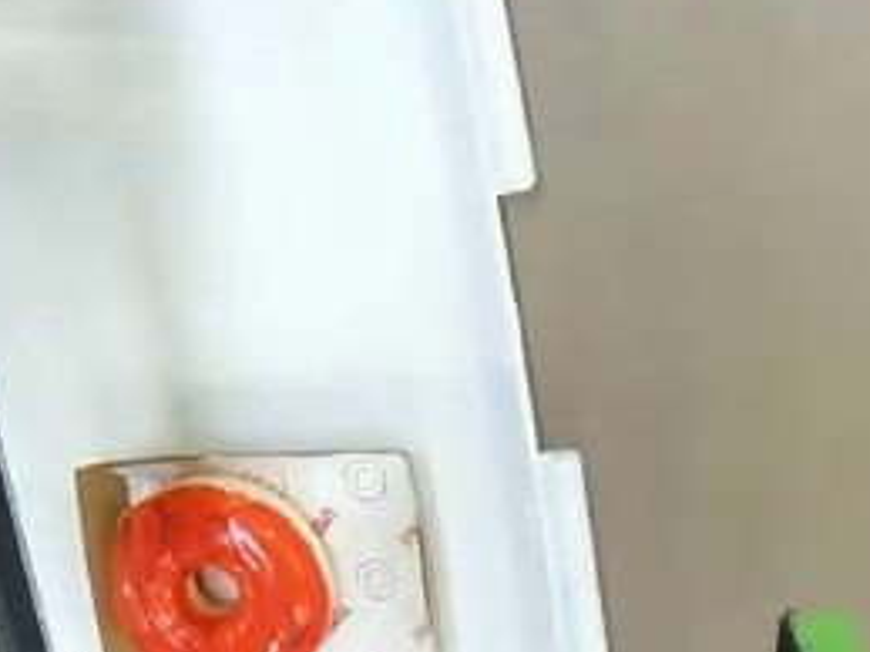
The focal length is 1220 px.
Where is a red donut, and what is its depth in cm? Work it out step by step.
Location: (216, 569)
Edge pixels: (112, 584), (330, 584)
Apparent span = 330 - 112 = 218 px
Actual span ~ 8.6 cm
Depth = focal length * actual span / apparent span = 1220 * 8.6 / 218 = 48.1 cm
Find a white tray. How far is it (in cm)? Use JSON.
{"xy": [203, 109], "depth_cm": 45.8}
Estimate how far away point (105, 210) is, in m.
0.470
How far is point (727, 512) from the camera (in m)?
0.466
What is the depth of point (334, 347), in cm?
46.6
